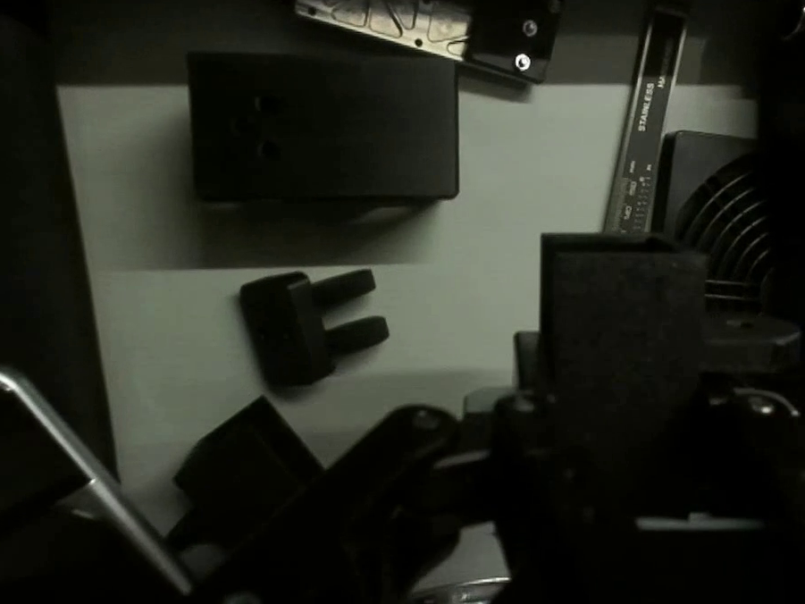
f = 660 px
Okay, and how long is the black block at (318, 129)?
8.3 cm
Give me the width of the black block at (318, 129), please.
4.4 cm
